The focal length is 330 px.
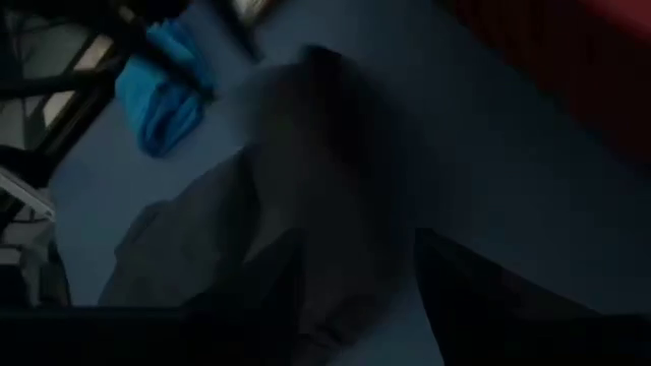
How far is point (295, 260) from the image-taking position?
86 millimetres

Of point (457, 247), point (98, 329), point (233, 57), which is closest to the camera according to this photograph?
point (98, 329)

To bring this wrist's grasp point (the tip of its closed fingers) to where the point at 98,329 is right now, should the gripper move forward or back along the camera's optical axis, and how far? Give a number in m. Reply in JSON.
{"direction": "back", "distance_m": 0.074}

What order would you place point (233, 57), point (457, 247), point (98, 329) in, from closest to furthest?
point (98, 329)
point (457, 247)
point (233, 57)

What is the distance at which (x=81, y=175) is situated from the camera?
51.4cm

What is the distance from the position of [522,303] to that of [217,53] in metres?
0.44

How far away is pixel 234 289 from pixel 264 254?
1.8cm

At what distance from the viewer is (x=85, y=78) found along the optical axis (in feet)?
1.77

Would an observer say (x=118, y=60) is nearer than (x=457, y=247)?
No

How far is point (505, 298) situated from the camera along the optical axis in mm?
62

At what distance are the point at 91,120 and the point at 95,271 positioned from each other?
0.26 metres

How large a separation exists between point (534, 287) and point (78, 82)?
681 mm

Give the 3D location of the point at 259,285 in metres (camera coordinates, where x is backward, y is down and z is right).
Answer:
(-0.067, 0.020, -0.014)

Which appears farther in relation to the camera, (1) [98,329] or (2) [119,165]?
(2) [119,165]

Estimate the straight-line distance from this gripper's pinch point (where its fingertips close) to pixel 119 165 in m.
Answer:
0.48

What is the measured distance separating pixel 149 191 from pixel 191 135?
0.311 ft

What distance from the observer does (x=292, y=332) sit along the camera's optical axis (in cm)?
8.6

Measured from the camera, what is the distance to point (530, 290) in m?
0.07

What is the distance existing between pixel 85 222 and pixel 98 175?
0.07 metres

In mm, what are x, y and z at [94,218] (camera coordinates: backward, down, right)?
(-473, 47, -337)

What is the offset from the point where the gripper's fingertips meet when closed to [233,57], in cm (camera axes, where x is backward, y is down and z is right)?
(-29.2, -17.4, -12.5)

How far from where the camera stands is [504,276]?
0.236 feet

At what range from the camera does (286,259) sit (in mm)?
79

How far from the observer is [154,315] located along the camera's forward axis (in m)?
0.04

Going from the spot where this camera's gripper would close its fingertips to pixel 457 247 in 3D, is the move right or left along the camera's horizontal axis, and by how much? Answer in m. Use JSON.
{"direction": "right", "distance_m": 0.025}

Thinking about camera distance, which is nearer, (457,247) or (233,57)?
(457,247)

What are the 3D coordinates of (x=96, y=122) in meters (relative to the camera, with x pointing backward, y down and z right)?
(-0.525, -0.101, -0.371)
